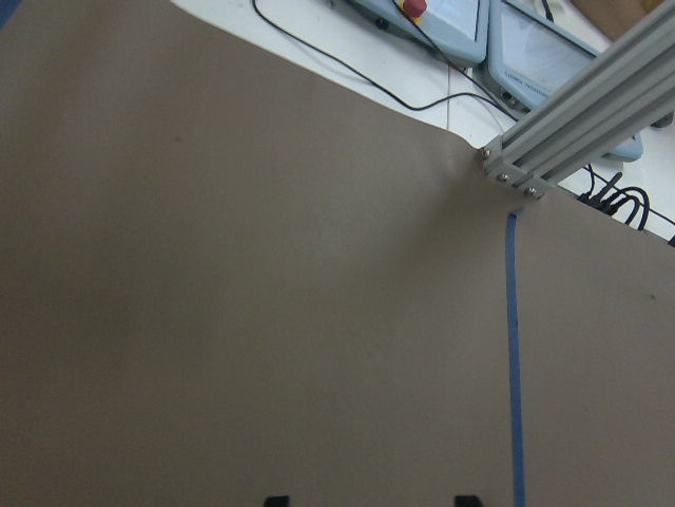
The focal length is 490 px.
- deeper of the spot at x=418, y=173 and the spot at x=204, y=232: the spot at x=418, y=173
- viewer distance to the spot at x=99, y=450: 22.9 centimeters
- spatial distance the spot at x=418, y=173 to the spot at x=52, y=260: 25.9 centimeters
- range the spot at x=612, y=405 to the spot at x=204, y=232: 37.2 centimeters
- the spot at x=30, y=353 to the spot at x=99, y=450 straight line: 5.5 centimeters
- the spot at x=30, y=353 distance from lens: 22.6 centimeters
